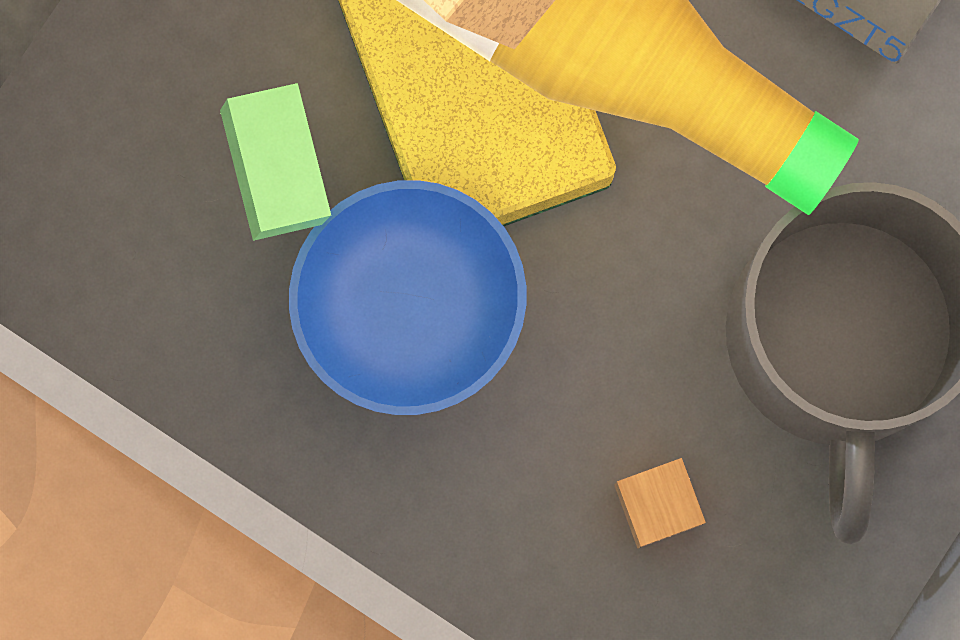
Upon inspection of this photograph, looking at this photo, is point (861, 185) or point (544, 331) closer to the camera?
point (861, 185)

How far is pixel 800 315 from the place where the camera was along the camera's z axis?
1151mm

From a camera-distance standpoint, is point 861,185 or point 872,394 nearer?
point 861,185

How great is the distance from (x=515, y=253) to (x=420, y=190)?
0.132 feet

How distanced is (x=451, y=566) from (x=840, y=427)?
0.523ft

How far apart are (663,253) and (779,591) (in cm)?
12.8

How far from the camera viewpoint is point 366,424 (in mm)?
1151

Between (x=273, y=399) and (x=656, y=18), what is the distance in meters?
0.215

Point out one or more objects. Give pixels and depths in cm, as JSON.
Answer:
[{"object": "bowl", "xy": [407, 297], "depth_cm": 112.0}]

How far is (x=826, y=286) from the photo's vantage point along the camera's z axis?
1.153 meters

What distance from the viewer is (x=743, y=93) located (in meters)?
1.046

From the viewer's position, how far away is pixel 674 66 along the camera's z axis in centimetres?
104.1

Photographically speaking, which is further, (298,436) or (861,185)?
(298,436)

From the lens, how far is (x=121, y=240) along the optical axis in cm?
115.8

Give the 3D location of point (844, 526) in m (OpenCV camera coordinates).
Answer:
(0.123, 0.070, 1.086)

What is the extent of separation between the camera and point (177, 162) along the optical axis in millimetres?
1161

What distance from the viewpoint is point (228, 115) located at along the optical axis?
3.587 ft

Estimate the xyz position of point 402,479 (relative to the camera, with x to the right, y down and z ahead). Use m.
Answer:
(-0.028, 0.057, 1.149)
